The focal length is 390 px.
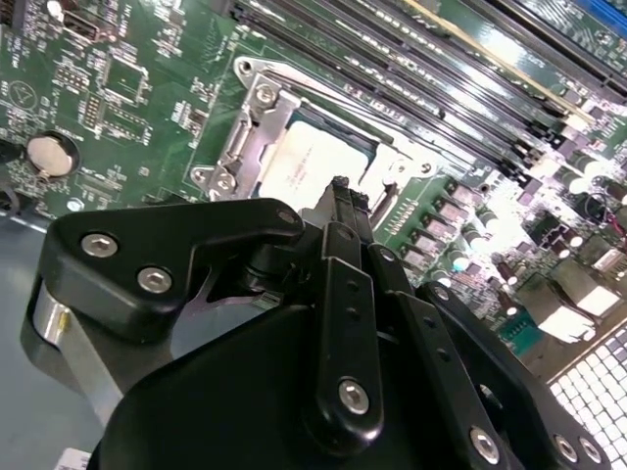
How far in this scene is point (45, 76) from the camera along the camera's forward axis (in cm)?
16.9

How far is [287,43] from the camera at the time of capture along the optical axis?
0.16 meters

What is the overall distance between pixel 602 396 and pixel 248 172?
0.646 feet

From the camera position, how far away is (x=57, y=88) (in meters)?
0.17

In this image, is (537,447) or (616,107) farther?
(616,107)

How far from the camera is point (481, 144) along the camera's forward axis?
178 mm

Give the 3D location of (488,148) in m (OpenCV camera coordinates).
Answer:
(0.081, -0.039, 0.178)

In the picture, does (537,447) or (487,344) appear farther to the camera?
(487,344)

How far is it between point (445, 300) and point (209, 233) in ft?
0.23

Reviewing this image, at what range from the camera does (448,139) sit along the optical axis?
0.18m

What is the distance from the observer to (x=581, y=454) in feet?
0.25

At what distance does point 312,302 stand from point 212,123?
0.12 metres

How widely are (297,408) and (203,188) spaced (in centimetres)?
14.8

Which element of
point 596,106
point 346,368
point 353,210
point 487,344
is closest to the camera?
point 346,368

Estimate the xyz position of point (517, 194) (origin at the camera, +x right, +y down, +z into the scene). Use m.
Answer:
(0.102, -0.019, 0.191)

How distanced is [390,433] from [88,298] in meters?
0.06

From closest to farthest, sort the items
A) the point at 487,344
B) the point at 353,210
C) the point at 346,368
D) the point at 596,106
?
the point at 346,368
the point at 487,344
the point at 353,210
the point at 596,106

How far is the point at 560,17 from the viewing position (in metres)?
0.15

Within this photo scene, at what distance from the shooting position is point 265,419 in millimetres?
60

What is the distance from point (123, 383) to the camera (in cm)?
6.3

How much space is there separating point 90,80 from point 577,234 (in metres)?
0.24

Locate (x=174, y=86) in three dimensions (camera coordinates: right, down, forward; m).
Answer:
(-0.060, -0.064, 0.170)

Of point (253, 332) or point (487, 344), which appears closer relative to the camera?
point (253, 332)
